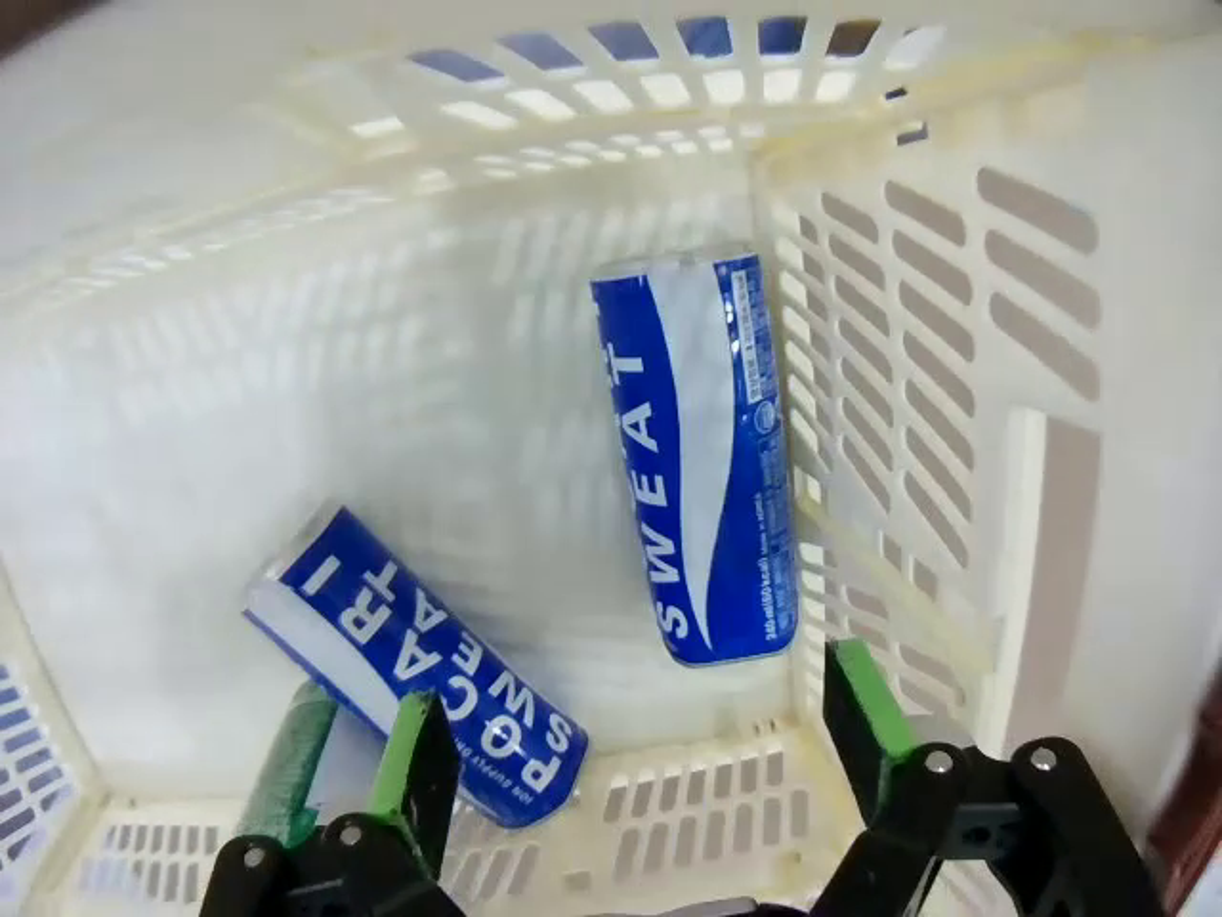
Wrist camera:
Gust hitting the basket seen at (x=302, y=247) on its centre-facing side: would it move right or left in the photo? -> left
Would the part of the basket seen at (x=302, y=247) survive a crop that discards the left half of the image? -> no
